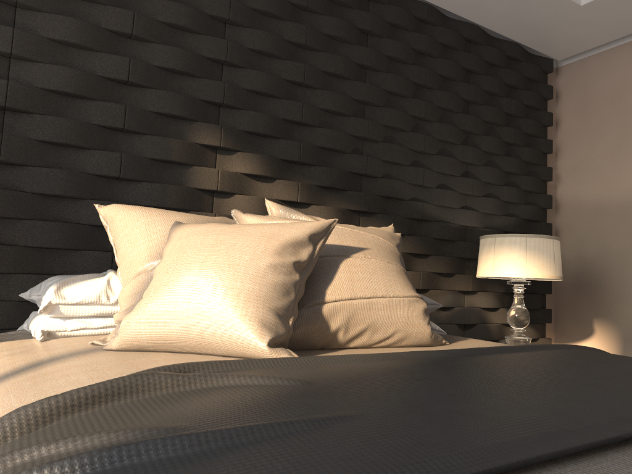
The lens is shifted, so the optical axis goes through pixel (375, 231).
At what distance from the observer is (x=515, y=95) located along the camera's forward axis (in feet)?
12.2

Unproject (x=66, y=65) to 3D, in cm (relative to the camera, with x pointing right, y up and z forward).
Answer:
(-121, 65, 212)

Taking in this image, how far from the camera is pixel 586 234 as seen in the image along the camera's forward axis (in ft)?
12.3

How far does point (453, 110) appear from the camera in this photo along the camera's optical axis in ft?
10.9

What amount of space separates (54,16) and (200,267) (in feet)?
4.63

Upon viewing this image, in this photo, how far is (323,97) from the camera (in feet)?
9.10

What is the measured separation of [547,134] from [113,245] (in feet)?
10.1

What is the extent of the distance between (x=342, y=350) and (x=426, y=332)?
28cm

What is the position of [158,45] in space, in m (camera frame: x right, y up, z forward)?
(-0.92, 0.79, 2.31)

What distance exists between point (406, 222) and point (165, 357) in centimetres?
192

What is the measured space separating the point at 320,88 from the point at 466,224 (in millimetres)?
1218

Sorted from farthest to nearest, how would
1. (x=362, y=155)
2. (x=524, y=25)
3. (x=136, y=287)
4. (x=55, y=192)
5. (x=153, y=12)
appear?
(x=524, y=25), (x=362, y=155), (x=153, y=12), (x=55, y=192), (x=136, y=287)

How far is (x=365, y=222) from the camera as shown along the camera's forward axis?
2917 millimetres

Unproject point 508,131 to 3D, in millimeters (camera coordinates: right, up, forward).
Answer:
(885, 663, 3607)

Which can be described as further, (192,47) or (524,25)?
(524,25)

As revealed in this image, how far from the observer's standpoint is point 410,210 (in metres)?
3.07

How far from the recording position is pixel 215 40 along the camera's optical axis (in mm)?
2449

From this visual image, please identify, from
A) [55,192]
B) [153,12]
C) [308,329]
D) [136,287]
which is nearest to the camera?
[308,329]

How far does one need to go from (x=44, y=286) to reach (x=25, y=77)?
823 mm

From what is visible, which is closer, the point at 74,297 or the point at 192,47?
the point at 74,297

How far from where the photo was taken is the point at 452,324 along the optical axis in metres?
3.21

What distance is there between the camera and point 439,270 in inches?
125

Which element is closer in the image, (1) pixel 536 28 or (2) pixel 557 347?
(2) pixel 557 347
